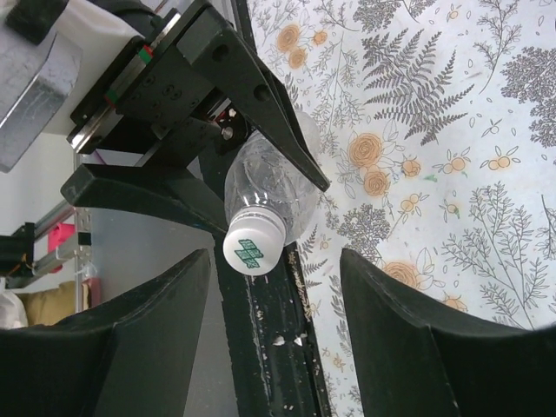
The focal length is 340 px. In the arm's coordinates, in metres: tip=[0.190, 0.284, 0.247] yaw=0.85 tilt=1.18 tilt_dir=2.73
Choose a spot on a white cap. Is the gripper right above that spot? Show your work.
White cap: pixel (255, 238)
Where the gripper would land: (418, 272)
Gap right in the image ~ -0.018 m
Gap up in the image ~ 0.010 m
Image right, in the arm's axes = (cos(yaw), sin(yaw)) = (cos(0.85), sin(0.85)) = (0.660, 0.751)
Image up, in the arm's axes = (-sin(yaw), cos(yaw)) = (-0.751, 0.660)
Move = gap right * image right + gap up * image up = -0.018 * (0.660, 0.751) + 0.010 * (-0.751, 0.660) = (-0.019, -0.007) m
Goal = tip + move = (0.190, 0.284) + (-0.019, -0.007) = (0.171, 0.277) m
Length of the move = sqrt((-0.019)**2 + (-0.007)**2) = 0.02025 m
Lined up (within 0.02 m)? 0.02025 >= 0.02, so no
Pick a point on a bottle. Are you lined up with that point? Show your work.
Bottle: pixel (271, 200)
Where the gripper would land: (418, 272)
Gap right in the image ~ -0.025 m
Gap up in the image ~ 0.034 m
Image right, in the arm's axes = (cos(yaw), sin(yaw)) = (cos(0.85), sin(0.85)) = (0.660, 0.751)
Image up, in the arm's axes = (-sin(yaw), cos(yaw)) = (-0.751, 0.660)
Move = gap right * image right + gap up * image up = -0.025 * (0.660, 0.751) + 0.034 * (-0.751, 0.660) = (-0.042, 0.004) m
Goal = tip + move = (0.190, 0.284) + (-0.042, 0.004) = (0.148, 0.288) m
Length of the move = sqrt((-0.042)**2 + 0.004**2) = 0.042 m
Lined up (within 0.02 m)? 0.042 >= 0.02, so no
